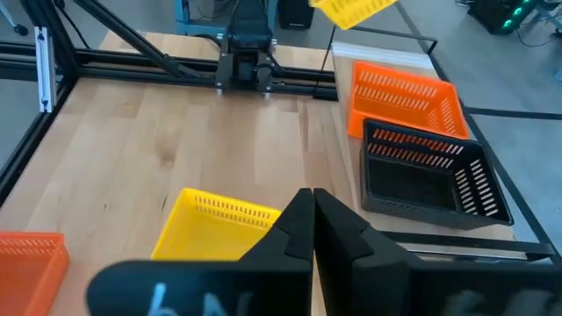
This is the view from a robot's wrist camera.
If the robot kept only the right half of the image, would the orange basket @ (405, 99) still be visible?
yes
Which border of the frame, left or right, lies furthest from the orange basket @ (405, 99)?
left
